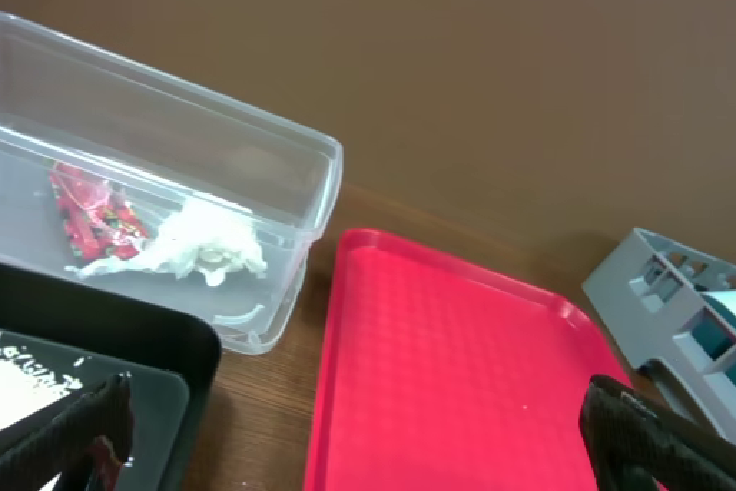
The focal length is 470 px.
* **remaining stroke from the gripper tips to the red tray seen at x=463, y=357:** 24.2 cm
* **the red tray seen at x=463, y=357 L-R distance from jaws:** 8.8 cm right
